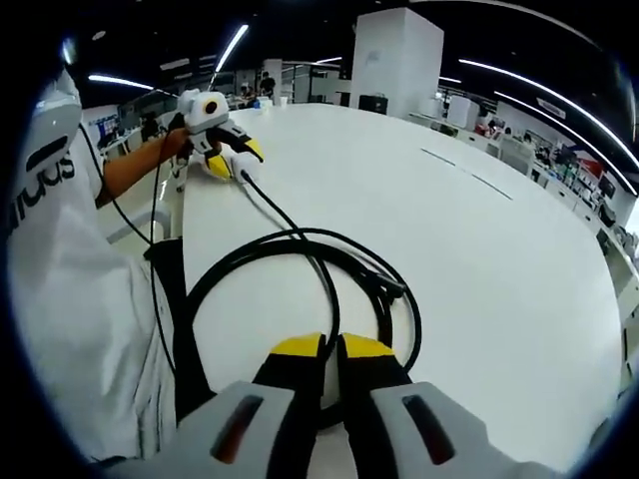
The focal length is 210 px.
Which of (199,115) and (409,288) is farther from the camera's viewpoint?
(199,115)

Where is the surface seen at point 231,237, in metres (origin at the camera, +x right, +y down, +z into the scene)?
(-0.101, -0.007, 0.195)

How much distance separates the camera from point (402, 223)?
0.761ft

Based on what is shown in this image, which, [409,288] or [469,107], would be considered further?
[469,107]

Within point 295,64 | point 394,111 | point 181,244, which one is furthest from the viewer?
point 295,64

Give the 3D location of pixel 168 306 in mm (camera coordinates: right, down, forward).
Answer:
(-254, 98, 246)

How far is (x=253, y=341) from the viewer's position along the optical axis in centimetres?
12.0

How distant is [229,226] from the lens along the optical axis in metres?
0.208

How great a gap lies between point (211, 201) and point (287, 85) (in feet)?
24.983

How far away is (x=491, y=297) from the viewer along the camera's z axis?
15.3 centimetres

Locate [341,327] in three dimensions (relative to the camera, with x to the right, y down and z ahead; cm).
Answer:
(0.7, 5.6, 13.4)

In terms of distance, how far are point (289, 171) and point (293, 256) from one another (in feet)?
0.646

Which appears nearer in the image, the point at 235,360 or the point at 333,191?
the point at 235,360

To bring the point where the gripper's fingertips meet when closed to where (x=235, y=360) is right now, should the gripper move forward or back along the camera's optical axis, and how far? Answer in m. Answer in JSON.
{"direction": "back", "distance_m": 0.020}

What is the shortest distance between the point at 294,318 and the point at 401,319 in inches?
3.00

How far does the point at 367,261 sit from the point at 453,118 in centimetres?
273.2

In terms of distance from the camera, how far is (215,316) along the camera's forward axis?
0.129 meters

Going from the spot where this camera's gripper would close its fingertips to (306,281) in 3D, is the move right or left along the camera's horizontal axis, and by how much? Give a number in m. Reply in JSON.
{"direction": "left", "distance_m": 0.031}

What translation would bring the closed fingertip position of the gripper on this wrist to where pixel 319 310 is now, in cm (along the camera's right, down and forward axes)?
(-2.0, -0.8, 1.5)

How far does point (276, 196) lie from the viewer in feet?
0.853

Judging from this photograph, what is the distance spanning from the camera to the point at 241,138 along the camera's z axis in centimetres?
30.7

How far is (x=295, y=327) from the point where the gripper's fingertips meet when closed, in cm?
3.6

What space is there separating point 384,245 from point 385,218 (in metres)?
0.050

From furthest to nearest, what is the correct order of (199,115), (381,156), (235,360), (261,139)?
(261,139), (381,156), (199,115), (235,360)

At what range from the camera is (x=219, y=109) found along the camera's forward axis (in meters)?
0.278

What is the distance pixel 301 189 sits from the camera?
27.7cm

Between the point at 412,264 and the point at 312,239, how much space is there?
9.7 cm
